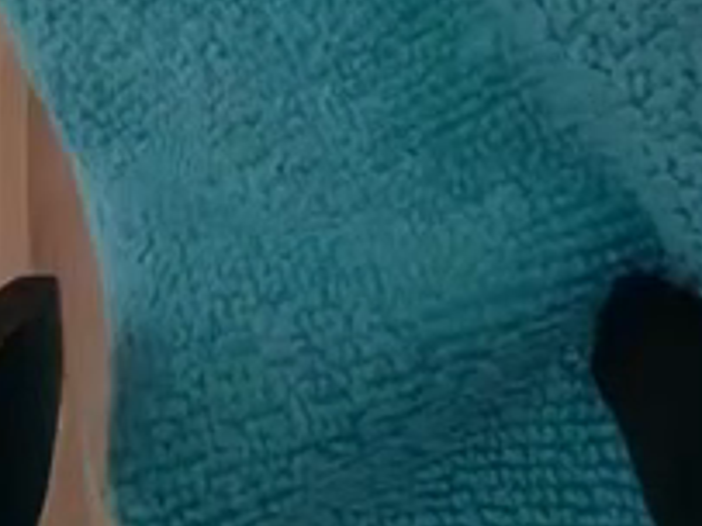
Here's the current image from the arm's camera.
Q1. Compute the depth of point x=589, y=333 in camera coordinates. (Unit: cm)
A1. That's 11.5 cm.

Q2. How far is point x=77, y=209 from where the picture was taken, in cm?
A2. About 13.4 cm from the camera.

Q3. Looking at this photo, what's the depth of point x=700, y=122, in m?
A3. Estimated at 0.101 m.

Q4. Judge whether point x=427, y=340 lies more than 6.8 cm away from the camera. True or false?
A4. True

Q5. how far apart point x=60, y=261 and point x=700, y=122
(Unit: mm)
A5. It comes to 76 mm.

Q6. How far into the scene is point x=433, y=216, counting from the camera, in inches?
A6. Depth: 4.5 in.

